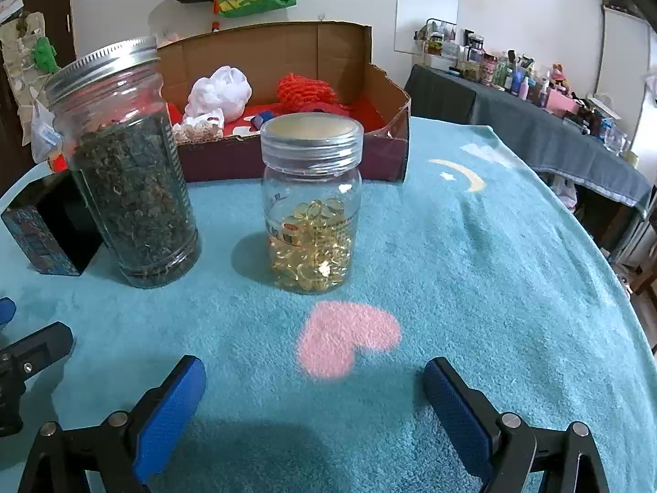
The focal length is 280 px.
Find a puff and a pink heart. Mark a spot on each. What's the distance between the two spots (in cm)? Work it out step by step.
Puff: pixel (219, 93), depth ≈ 28.1 cm
Pink heart: pixel (345, 339), depth ≈ 12.3 cm
Offset in the image plane ≈ 28.7 cm
Depth offset = 28.1 - 12.3 = 15.8 cm
Straight-line distance = √(offset in the image plane² + depth offset²) = √(28.7² + 15.8²) = 32.8 cm
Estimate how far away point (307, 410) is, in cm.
10.2
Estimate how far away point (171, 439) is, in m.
0.074
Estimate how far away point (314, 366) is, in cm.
11.4
